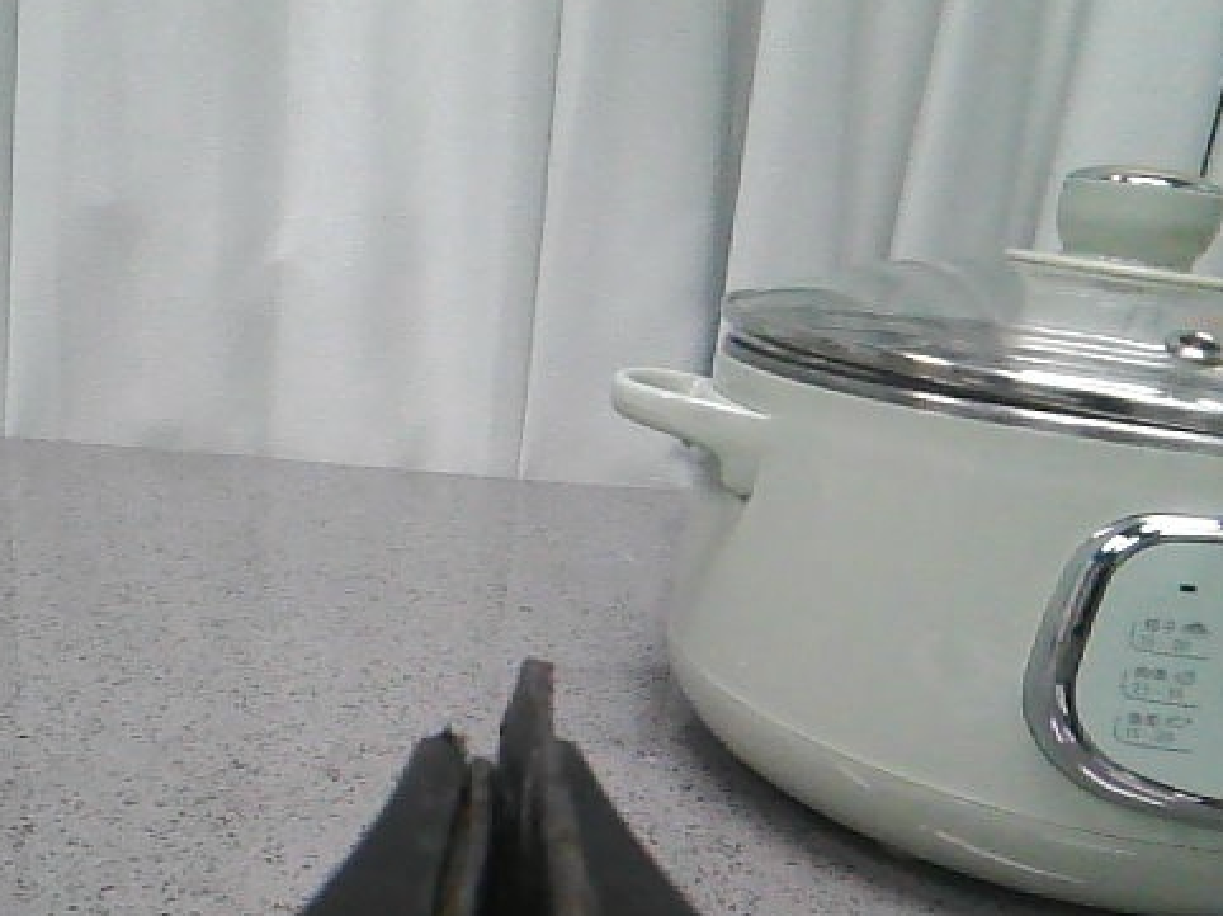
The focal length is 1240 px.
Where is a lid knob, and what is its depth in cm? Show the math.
Location: (1153, 219)
Edge pixels: (1133, 261), (1147, 171)
Span in pixels = √((1147 − 1133)² + (261 − 171)²) = 91 px
Actual span ≈ 2.6 cm
Depth = focal length × actual span / span in pixels = 1240 × 2.6 / 91 = 35.4 cm
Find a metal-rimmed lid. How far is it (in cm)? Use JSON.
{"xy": [940, 346], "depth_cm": 32.2}
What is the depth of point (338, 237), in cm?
74.6
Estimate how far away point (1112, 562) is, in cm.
29.0
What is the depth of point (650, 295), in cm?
76.4
